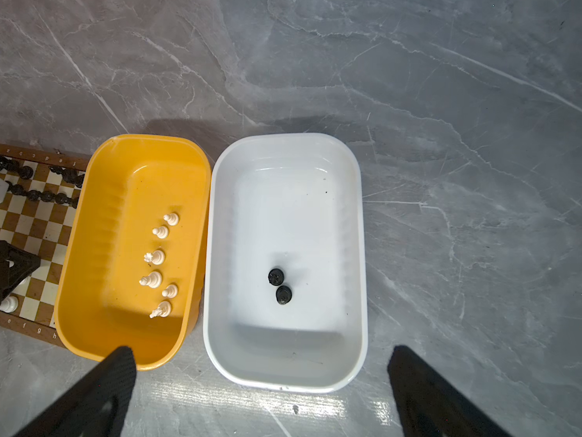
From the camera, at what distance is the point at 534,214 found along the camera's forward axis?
33.8cm

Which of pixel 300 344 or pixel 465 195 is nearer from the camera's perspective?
pixel 300 344

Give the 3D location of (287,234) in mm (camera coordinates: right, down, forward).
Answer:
(-8, 19, 342)

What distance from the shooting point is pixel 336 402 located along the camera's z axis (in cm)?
31.6

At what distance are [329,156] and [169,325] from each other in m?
0.283

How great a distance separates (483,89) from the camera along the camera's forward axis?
0.363m

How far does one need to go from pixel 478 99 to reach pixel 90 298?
55.4 cm

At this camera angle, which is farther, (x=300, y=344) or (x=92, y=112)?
(x=92, y=112)

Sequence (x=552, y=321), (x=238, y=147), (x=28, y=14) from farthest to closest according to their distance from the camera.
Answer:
(x=28, y=14)
(x=552, y=321)
(x=238, y=147)

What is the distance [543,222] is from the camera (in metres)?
0.336

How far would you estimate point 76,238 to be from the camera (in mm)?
293

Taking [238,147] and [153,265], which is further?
[153,265]

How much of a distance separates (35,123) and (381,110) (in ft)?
1.787

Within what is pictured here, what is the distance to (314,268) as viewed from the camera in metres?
0.335

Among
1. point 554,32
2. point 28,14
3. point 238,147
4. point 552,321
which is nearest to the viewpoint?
point 238,147

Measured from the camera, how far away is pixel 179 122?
374 mm

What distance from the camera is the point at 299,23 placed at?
39.0cm

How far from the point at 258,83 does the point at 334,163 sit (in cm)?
16.8

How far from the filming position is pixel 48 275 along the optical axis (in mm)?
333

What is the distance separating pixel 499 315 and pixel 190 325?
34.4 cm

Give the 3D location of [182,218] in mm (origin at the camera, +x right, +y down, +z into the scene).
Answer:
(-153, 0, 350)

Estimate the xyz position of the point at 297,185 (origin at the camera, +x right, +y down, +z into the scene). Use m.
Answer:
(0.006, -0.041, 0.350)

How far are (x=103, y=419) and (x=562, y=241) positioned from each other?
0.440m
